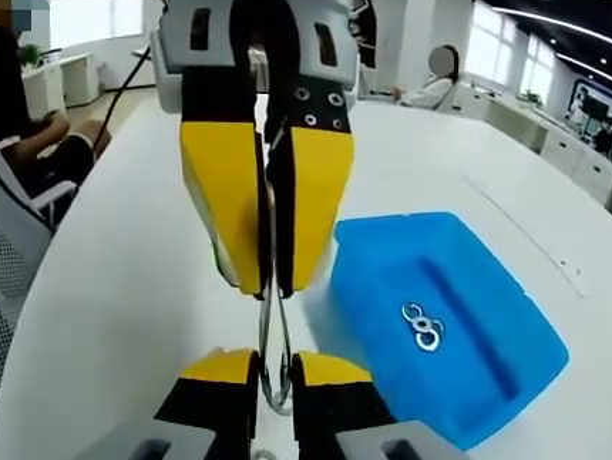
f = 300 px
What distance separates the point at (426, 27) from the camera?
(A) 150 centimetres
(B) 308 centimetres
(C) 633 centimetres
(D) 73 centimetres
B
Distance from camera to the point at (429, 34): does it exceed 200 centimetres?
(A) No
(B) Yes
B
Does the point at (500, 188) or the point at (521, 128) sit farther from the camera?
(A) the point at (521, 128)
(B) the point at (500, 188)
A
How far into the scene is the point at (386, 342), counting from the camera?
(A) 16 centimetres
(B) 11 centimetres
A
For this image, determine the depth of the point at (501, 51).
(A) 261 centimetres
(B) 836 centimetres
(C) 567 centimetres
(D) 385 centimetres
D
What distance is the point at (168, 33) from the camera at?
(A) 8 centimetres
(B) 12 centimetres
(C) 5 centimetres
A
